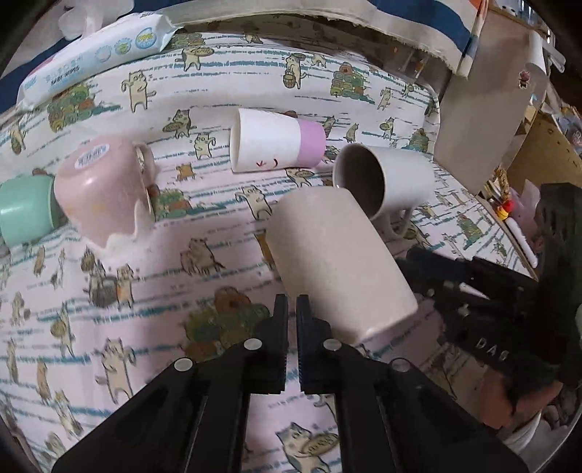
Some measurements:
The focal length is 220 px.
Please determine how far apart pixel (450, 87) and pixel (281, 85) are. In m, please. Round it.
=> 0.44 m
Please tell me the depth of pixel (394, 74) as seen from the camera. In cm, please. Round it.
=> 31 cm
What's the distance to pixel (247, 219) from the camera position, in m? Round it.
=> 0.22 m
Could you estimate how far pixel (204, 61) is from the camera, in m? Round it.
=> 0.18 m
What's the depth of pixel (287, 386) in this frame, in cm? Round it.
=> 13 cm
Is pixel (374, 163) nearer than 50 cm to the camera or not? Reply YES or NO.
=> YES
